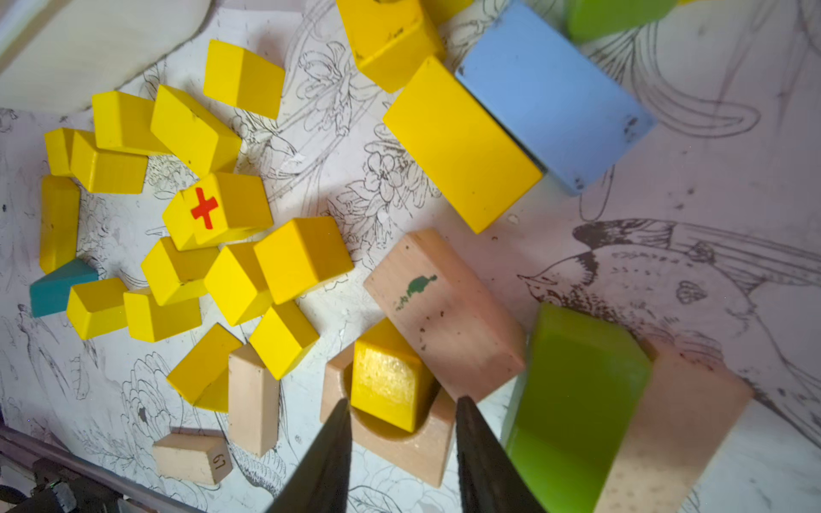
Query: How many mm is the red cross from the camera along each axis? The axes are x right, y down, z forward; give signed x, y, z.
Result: -104, -20, 151
